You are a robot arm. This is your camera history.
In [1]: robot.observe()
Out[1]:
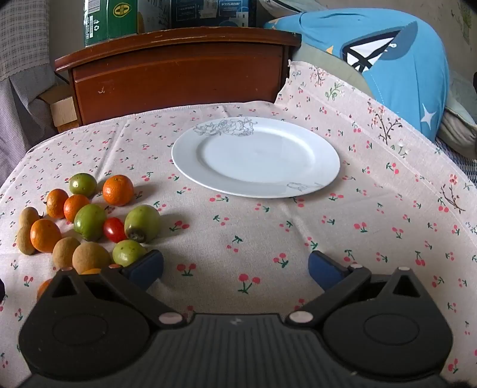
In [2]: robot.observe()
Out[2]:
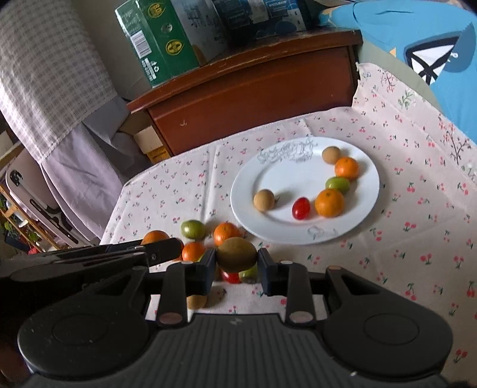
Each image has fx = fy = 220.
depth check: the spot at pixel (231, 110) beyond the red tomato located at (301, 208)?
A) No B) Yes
B
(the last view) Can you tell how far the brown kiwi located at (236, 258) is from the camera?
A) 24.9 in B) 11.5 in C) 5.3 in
C
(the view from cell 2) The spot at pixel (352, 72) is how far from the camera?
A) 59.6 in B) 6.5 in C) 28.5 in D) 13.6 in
D
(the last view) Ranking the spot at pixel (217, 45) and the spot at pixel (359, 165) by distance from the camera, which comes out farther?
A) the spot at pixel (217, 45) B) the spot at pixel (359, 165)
A
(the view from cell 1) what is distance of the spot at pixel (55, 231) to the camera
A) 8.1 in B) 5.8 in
B
